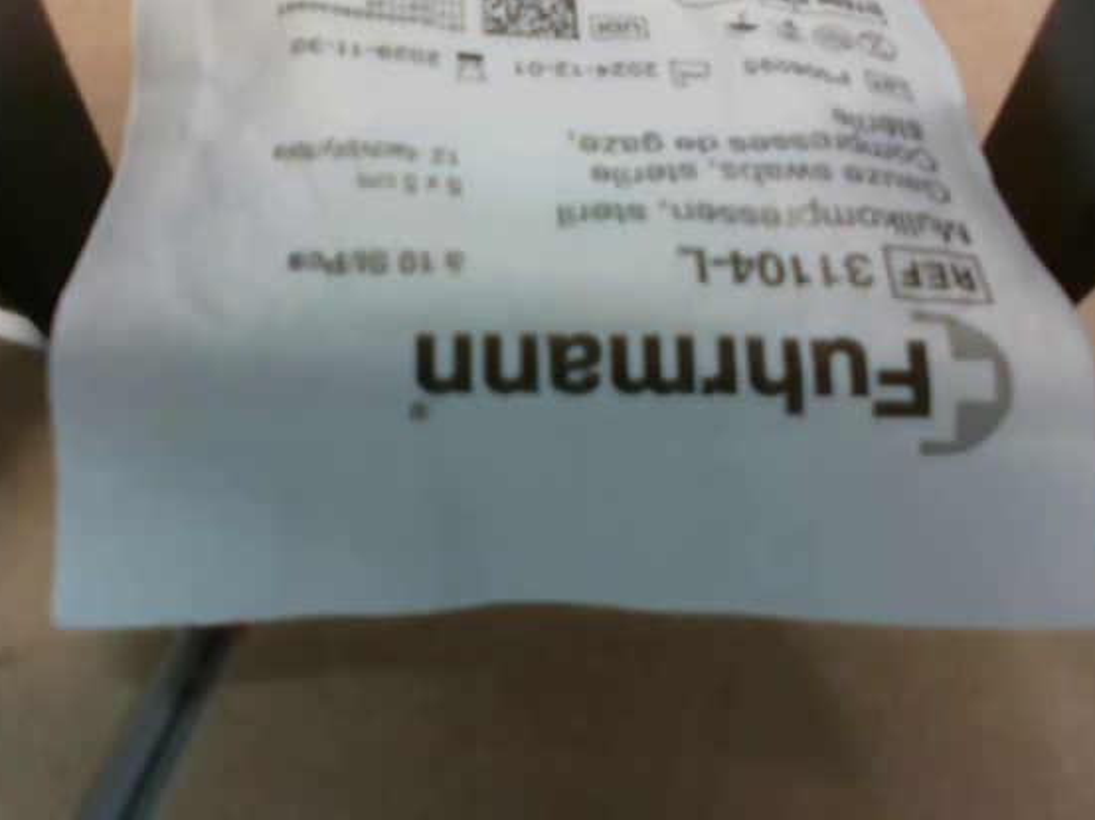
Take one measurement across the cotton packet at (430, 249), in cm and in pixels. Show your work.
Real size ≈ 7.0 cm
Opposite edges: (85, 249), (1030, 249)
Apparent size = 1030 - 85 = 945 px
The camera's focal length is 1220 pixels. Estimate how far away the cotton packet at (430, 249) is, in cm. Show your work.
Depth = focal length * real size / apparent size = 1220 * 7.0 / 945 = 9.0 cm
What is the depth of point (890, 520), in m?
0.083
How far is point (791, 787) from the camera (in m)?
0.093
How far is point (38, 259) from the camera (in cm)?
9.8
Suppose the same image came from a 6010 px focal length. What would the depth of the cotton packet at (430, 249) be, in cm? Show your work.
Depth = focal length * real size / apparent size = 6010 * 7.0 / 945 = 44.5 cm
